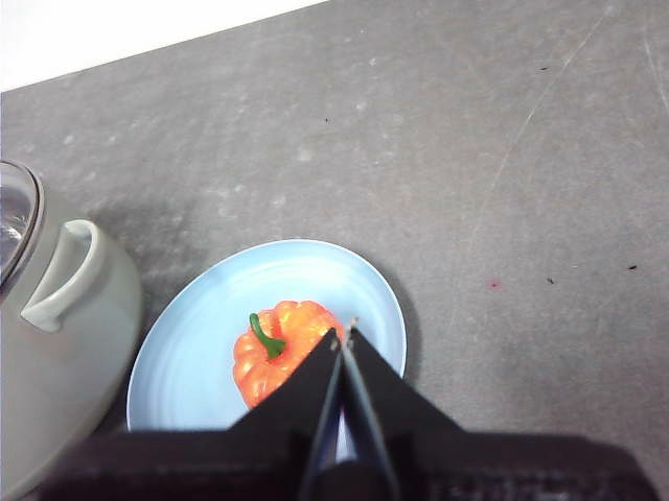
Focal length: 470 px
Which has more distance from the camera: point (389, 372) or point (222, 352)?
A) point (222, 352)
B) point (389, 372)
A
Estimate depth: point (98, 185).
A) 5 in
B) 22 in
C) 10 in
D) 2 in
B
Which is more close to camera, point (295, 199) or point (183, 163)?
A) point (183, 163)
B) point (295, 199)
B
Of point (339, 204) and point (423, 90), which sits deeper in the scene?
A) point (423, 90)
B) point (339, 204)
A
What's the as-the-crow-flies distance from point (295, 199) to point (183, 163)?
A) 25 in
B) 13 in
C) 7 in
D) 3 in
C
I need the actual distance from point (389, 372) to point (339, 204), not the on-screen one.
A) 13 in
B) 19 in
A
